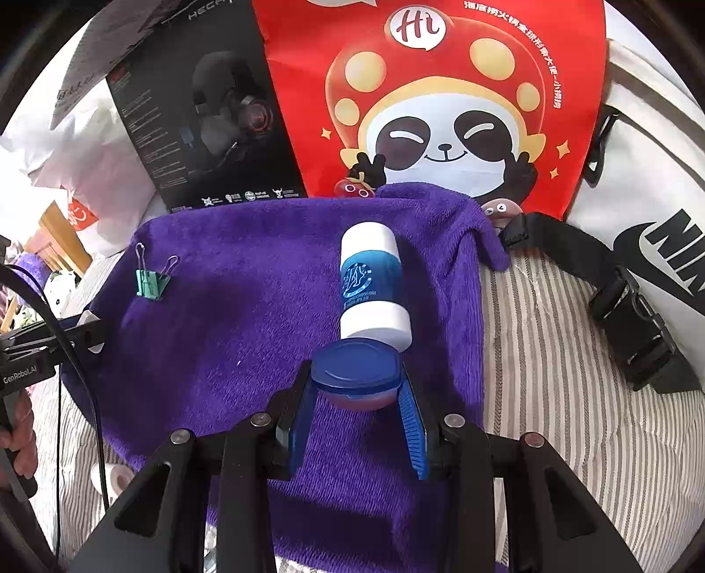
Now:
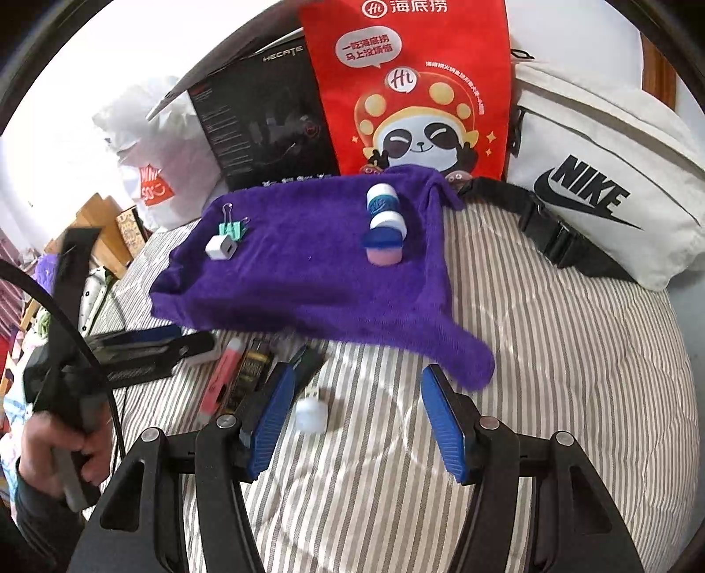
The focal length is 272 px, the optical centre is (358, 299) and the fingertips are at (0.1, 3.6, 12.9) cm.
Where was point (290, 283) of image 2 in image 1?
[208, 408]
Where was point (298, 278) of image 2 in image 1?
[221, 402]
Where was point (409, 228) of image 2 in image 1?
[415, 323]
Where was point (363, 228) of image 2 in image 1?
[331, 308]
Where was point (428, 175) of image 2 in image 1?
[458, 208]
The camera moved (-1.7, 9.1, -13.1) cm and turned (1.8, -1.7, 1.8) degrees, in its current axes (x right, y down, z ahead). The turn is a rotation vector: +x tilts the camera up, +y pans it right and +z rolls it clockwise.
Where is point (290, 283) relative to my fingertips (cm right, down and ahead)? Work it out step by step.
In image 1: (208, 408)
Lens distortion: too large to triangulate
Depth ~ 27.4 cm
Right of the camera ~ -7.0 cm
Down from the camera ~ -1.7 cm
From the fingertips = (right, down, depth) - fingertips = (-7.0, -1.7, 27.4) - (0.1, 3.6, 12.9) = (-7.1, -5.3, 14.5) cm
Would the fingertips close on that exact spot? no
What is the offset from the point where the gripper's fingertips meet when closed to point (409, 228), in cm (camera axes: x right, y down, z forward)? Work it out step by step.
In image 1: (415, 323)
Lens distortion: small
With the camera's turn undone = (415, 323) rotated by (-1.8, 1.7, -1.8) degrees = (425, 330)
Disparity in y = 330 - 228 = 102 px
Pixels from centre = 330 - 299 = 31 px
Depth = (focal length * move down - pixels from centre * move ahead) / disparity = (272 * 9.1 - 31 * (-13.1)) / 102 = (2475.2 - (-406.1)) / 102 = 2881.3 / 102 = 28.2 cm
Right of the camera ~ 5.5 cm
Down from the camera ~ -7.6 cm
From the fingertips = (right, down, depth) - fingertips = (5.5, -7.6, 28.2) - (0.1, 3.6, 12.9) = (5.4, -11.2, 15.3) cm
Would the fingertips close on that exact spot? no
